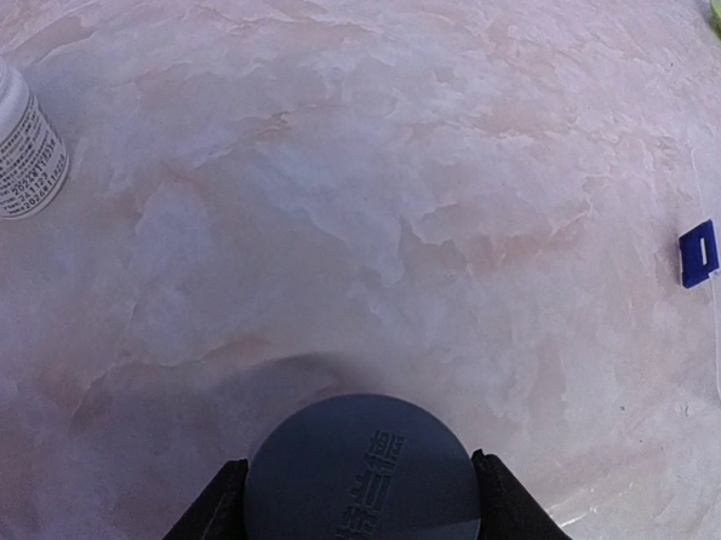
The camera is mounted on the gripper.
What distance separates the spot at column 717, row 185 from the camera?
17.9 centimetres

Which one is closer to the lens, the spot at column 319, row 131 or the spot at column 38, row 119, in this image?
the spot at column 38, row 119

what is distance of the spot at column 639, row 419 to the camera
12.2 centimetres

